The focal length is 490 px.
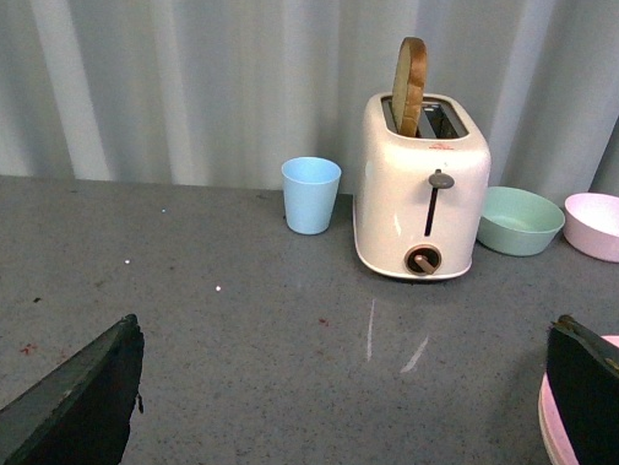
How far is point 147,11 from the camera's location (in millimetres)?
630

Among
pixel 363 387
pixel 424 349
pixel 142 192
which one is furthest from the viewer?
pixel 142 192

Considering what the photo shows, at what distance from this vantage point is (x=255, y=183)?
0.780 meters

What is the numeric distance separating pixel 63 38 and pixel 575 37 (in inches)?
26.42

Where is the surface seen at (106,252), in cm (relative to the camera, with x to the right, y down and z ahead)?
(-25.3, 2.4, 60.0)

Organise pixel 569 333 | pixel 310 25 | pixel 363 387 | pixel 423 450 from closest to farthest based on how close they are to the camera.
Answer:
pixel 569 333 < pixel 423 450 < pixel 363 387 < pixel 310 25

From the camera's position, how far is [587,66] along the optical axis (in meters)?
0.633

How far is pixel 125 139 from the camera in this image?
2.464ft

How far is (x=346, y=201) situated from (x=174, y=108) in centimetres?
28.5

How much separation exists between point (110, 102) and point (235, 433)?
0.526m

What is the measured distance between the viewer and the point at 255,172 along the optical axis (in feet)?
2.522

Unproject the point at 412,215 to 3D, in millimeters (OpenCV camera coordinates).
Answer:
(107, -18, 514)

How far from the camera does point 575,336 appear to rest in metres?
0.092

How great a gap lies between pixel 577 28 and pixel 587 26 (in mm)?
12

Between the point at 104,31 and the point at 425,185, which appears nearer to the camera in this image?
the point at 425,185

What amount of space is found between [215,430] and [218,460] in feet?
0.091

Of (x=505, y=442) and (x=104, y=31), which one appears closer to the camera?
(x=505, y=442)

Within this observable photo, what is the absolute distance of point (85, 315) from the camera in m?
0.501

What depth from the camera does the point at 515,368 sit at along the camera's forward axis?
18.43 inches

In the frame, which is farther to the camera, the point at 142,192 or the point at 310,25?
the point at 142,192

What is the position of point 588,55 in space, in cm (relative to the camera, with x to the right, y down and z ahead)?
(35.7, -22.6, 62.7)

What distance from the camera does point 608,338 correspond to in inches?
17.64

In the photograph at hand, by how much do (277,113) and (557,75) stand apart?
386mm
